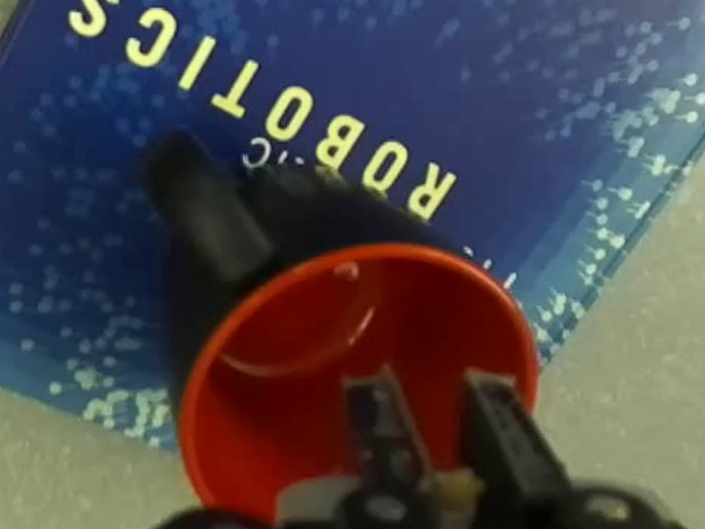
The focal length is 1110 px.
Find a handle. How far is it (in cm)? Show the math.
Position in the image: (189, 183)
Edges: (178, 235), (238, 187)
Apparent size = sqrt((238 - 178)^2 + (235 - 187)^2) = 77 px
Physical size: about 1.7 cm
Depth = focal length * physical size / apparent size = 1110 * 1.7 / 77 = 24.5 cm
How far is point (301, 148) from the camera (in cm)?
32.0
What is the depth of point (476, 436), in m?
0.159
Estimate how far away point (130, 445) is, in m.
0.396
